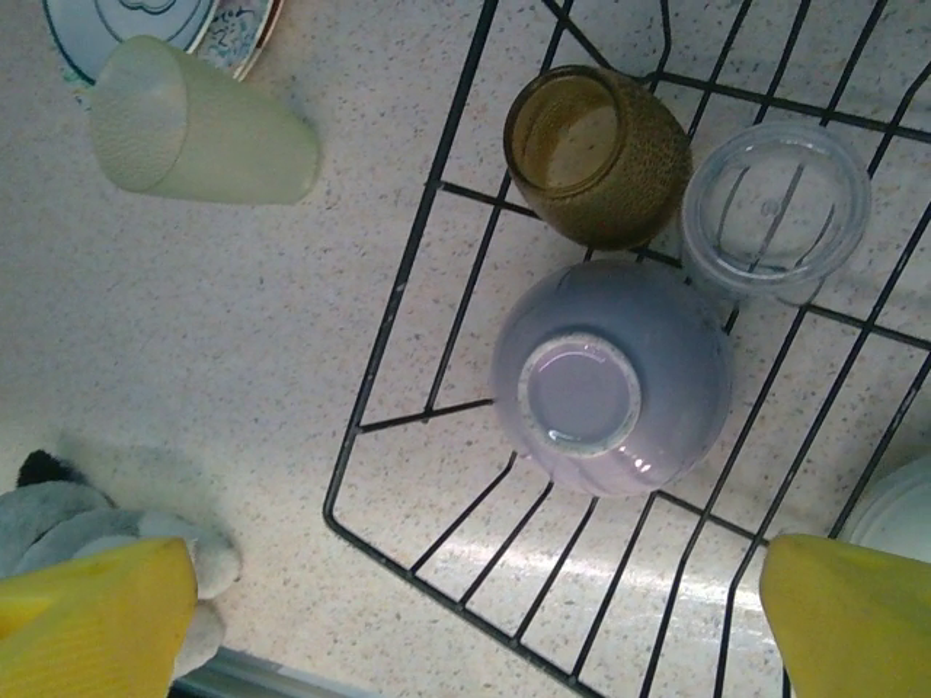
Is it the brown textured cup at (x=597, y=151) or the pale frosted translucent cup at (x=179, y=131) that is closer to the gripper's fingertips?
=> The brown textured cup
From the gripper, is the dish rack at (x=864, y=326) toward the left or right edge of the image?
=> Right
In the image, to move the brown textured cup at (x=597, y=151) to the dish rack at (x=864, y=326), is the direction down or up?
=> Down
